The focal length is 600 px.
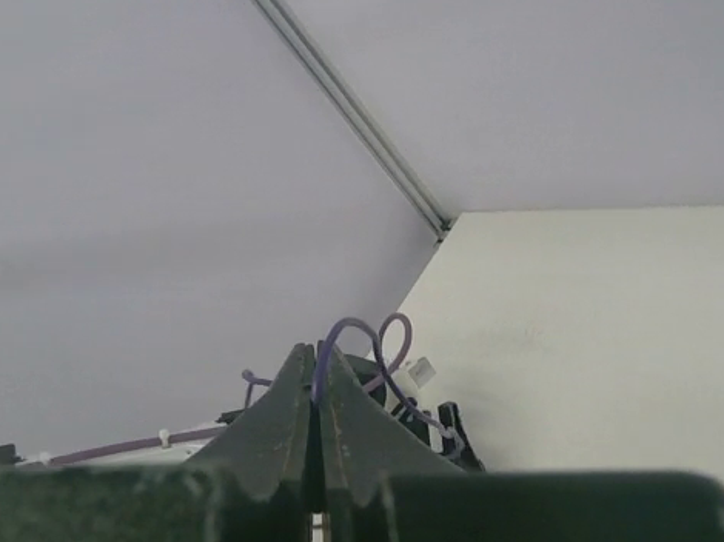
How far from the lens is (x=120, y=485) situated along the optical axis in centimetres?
3.2

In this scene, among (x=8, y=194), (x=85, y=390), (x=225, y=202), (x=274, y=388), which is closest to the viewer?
(x=274, y=388)

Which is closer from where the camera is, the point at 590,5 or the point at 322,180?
the point at 590,5

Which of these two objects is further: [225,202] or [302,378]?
[225,202]

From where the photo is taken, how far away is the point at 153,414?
2.795 ft

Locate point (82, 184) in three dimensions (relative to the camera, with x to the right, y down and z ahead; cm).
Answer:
(-37.0, -11.5, 77.0)

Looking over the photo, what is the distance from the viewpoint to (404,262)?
1.131m

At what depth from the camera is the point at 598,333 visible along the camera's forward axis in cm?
74.7

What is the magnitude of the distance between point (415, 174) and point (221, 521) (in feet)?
3.539

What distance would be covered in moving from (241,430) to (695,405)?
641mm

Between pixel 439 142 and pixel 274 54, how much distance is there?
295mm

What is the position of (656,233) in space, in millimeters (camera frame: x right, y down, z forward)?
(380, -48, 803)

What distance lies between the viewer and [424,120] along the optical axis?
958 millimetres

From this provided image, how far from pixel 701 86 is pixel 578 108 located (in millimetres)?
142

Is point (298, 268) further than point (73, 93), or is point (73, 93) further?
point (298, 268)

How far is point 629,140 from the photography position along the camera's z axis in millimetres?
770

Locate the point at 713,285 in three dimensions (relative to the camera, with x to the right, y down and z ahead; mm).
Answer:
(395, 17, 699)

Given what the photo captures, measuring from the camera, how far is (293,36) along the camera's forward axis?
0.933 metres

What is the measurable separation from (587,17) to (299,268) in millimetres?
545

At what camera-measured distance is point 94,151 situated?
0.777m

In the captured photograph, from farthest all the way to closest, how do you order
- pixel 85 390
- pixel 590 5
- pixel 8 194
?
pixel 85 390 > pixel 8 194 > pixel 590 5

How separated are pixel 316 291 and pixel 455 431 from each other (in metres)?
0.448

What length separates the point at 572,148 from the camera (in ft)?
2.740
